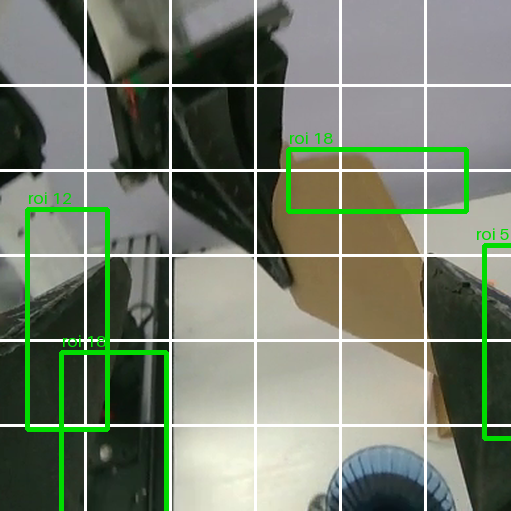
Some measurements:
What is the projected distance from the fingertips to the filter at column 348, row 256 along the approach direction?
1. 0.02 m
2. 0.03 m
2.
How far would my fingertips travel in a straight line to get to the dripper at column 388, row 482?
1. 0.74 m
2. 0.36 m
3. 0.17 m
2.
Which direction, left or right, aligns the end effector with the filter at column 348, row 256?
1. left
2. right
2.
